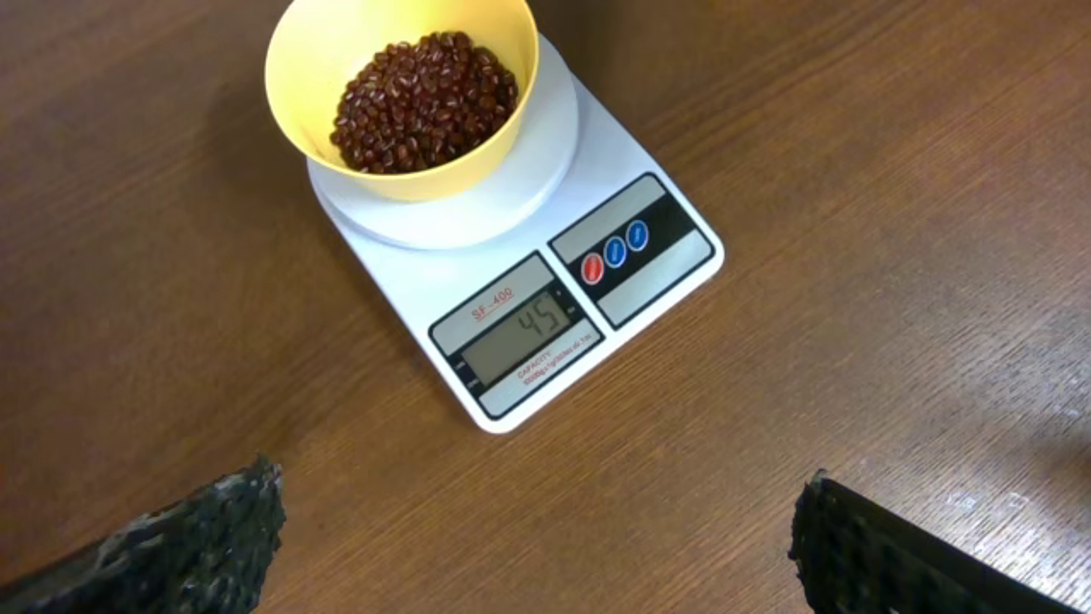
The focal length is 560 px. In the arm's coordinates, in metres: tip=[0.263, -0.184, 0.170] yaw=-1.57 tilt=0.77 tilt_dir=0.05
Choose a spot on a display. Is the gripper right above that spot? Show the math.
Display: pixel (532, 324)
Going straight down, the gripper lands at: (563, 495)
Gap right in the image ~ -0.014 m
Gap up in the image ~ 0.080 m
Image right, in the arm's axes = (cos(yaw), sin(yaw)) = (cos(-1.57), sin(-1.57)) = (0.001, -1.000)
Image up, in the arm's axes = (-sin(yaw), cos(yaw)) = (1.000, 0.001)
Move = gap right * image right + gap up * image up = -0.014 * (0.001, -1.000) + 0.080 * (1.000, 0.001) = (0.080, 0.014) m
Goal = tip + move = (0.263, -0.184) + (0.080, 0.014) = (0.343, -0.170) m
Length of the move = sqrt(0.080**2 + 0.014**2) = 0.081 m
Lined up (within 0.02 m)? 0.081 >= 0.02, so no
